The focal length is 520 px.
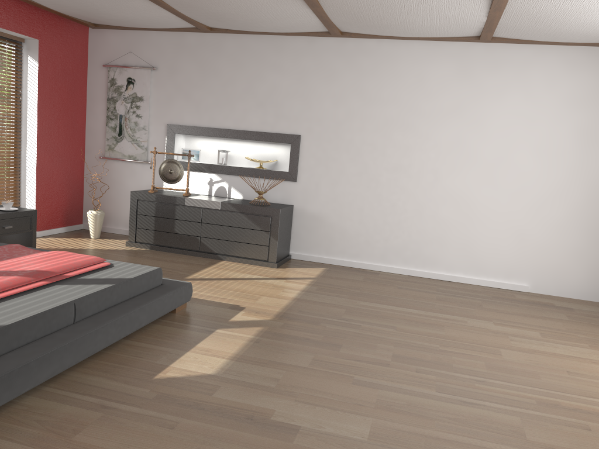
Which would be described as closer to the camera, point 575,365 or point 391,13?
point 575,365

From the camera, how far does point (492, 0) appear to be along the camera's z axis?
372cm

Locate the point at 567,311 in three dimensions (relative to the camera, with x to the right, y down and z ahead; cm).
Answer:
(239, 77, 463)

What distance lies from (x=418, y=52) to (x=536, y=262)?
242cm

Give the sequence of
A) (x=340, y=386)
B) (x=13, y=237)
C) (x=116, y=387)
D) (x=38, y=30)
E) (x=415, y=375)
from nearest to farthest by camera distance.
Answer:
(x=116, y=387)
(x=340, y=386)
(x=415, y=375)
(x=13, y=237)
(x=38, y=30)

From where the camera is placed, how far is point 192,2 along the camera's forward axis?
436 cm

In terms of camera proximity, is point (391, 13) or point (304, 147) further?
point (304, 147)

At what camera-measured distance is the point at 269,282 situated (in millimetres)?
4686

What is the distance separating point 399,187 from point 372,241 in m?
0.64

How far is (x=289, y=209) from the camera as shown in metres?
5.55

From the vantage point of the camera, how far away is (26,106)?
5.54m

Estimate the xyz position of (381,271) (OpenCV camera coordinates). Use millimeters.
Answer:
(875, 505, 5565)

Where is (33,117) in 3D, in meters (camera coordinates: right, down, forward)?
(-2.84, -1.15, 5.53)

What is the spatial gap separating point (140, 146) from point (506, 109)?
4049 mm

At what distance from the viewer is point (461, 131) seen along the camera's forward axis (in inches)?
205

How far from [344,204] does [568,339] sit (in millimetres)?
2551

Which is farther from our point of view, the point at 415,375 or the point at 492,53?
the point at 492,53

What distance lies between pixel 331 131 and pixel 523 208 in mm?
2095

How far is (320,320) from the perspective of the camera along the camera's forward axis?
12.3ft

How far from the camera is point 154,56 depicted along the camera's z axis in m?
5.97

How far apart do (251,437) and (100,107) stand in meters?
5.15

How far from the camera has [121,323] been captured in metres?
2.92

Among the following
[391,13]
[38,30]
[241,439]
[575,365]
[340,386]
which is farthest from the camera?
[38,30]
